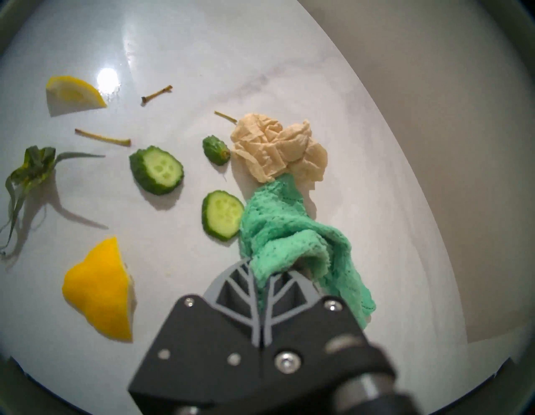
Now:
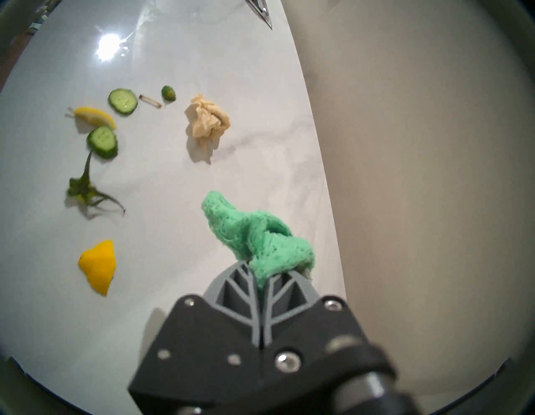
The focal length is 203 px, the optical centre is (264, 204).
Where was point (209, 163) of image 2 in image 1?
[241, 98]
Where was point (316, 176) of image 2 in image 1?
[368, 106]
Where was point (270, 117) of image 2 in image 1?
[294, 45]
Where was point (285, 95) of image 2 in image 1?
[300, 26]
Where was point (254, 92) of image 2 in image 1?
[265, 22]
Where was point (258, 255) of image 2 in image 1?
moved
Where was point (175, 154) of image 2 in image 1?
[188, 89]
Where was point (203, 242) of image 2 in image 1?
hidden
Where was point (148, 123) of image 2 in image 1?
[137, 60]
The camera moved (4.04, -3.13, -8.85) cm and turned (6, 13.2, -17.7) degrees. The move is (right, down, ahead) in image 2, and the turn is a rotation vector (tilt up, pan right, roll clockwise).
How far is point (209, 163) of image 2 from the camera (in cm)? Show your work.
In image 1: (241, 98)
Lens distortion: small
With the camera's turn undone = (241, 98) rotated by (-6, -13.2, 17.7) degrees = (225, 111)
Disparity in y = 111 - 163 = -52 px
Pixels from centre = 111 - 204 = -93 px
Depth = (focal length * move down - pixels from centre * move ahead) / disparity = (203 * (-3.13) - (-93) * (-8.85)) / (-52) = (-635.39 - 823.05) / (-52) = -1458.44 / (-52) = 28.0 cm
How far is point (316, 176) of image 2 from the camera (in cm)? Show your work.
In image 1: (368, 106)
Lens distortion: too large to triangulate
Depth ≈ 68.7 cm
